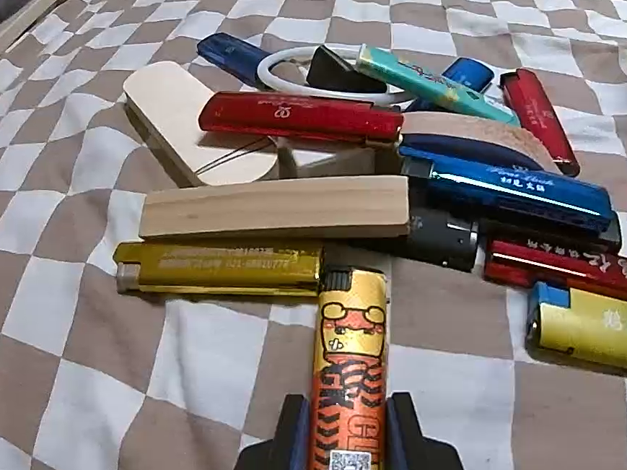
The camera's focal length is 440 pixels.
### The gold lighter at pixel (220, 268) is the target. Which way does the yellow tiger lighter at pixel (350, 393) have to move in the image to reach it, right or left?
Left

### Is the gold lighter at pixel (220, 268) narrow enough to be grasped by fingers that can open only to 0.039 m? True or false?
True

### Looking at the picture, is the gold lighter at pixel (220, 268) down or up from the yellow tiger lighter at pixel (350, 393)? Just say which.
Up

